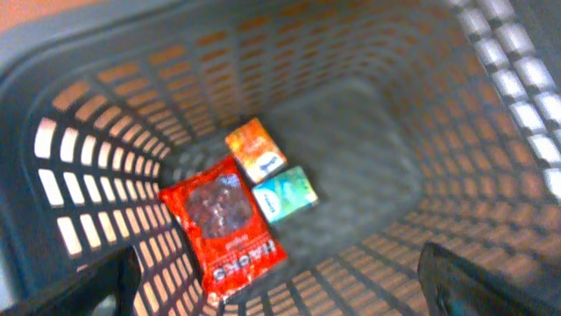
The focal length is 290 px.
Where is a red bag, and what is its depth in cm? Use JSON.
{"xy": [238, 251], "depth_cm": 37.1}
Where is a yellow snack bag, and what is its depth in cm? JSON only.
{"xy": [261, 159], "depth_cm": 39.1}
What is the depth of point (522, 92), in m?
0.26
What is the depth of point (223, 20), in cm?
21.0
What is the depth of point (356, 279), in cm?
31.1
